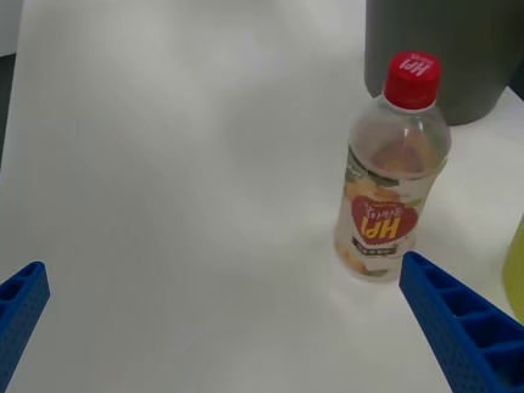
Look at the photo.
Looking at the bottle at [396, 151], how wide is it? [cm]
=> 6.0 centimeters.
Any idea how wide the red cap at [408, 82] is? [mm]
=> 30 millimeters.
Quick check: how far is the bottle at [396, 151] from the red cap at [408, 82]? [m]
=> 0.049 meters.
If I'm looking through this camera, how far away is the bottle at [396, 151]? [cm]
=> 30.5 centimeters.
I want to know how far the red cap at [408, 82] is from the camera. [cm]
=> 27.9 centimeters.
